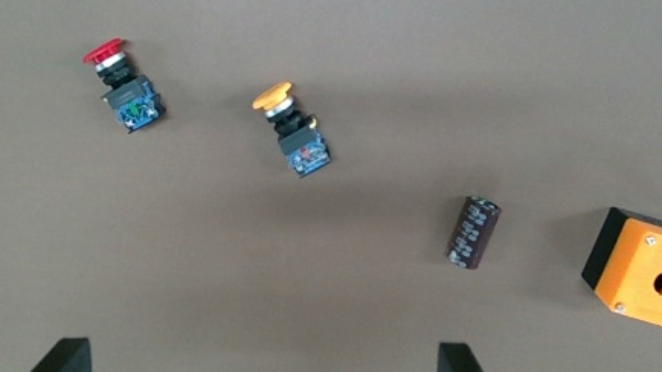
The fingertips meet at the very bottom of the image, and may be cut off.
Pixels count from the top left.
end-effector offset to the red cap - left 156 mm, then up 101 mm, then forward 357 mm
